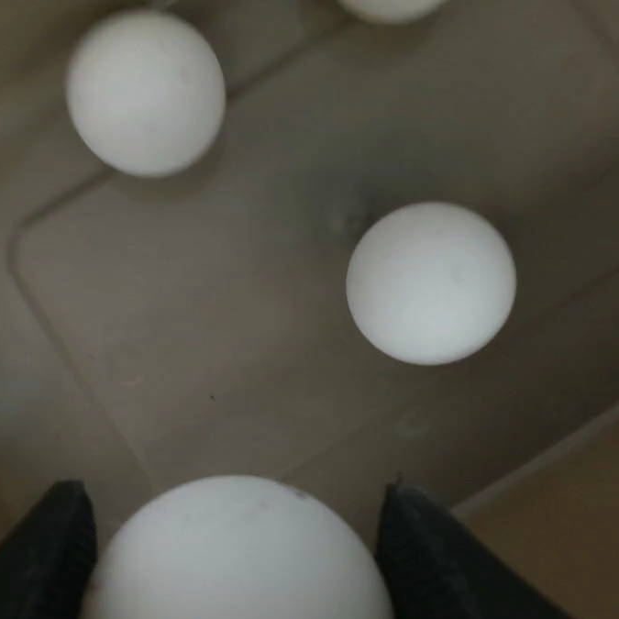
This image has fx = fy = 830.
For the plain ball seen at column 429, row 273, the width is 0.041 meters.
